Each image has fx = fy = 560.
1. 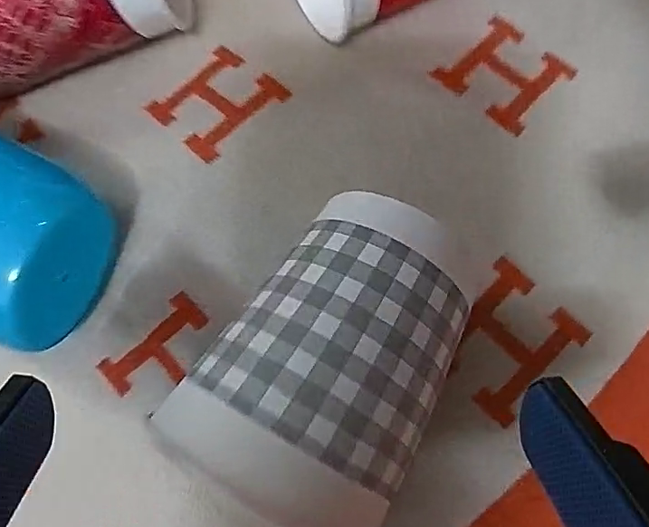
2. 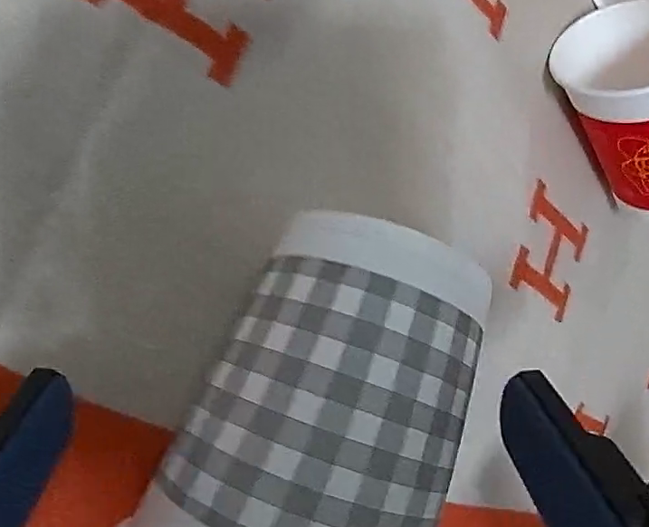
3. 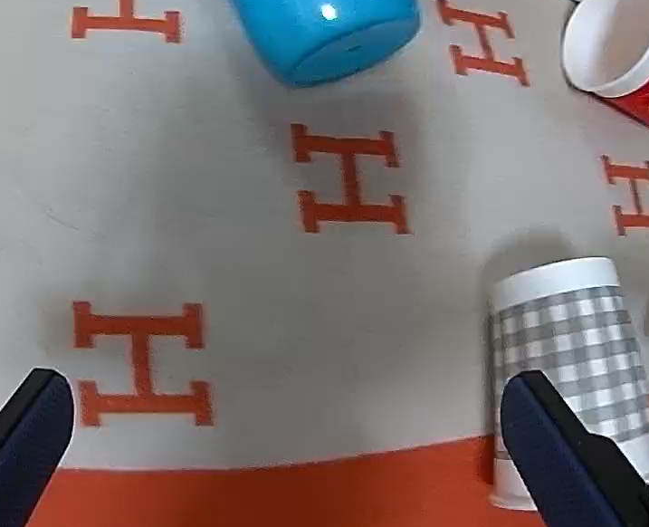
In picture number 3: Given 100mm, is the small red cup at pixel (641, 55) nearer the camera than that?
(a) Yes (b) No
b
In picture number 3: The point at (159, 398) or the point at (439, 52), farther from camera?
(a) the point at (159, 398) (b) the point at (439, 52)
b
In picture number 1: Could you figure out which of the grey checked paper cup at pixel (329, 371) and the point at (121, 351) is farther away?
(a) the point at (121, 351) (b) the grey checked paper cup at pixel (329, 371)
a
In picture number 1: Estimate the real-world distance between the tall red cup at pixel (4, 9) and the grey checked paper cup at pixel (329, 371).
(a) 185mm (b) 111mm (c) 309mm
a
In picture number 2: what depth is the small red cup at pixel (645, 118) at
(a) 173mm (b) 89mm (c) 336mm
a
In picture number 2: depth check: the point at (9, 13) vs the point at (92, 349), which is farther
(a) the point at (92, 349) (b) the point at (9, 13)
a
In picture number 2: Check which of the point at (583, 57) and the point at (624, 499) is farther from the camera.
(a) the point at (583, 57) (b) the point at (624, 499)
a
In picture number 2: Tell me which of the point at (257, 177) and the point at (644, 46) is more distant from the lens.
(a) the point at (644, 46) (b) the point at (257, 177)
a
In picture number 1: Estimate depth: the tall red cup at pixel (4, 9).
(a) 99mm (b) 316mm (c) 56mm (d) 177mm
d
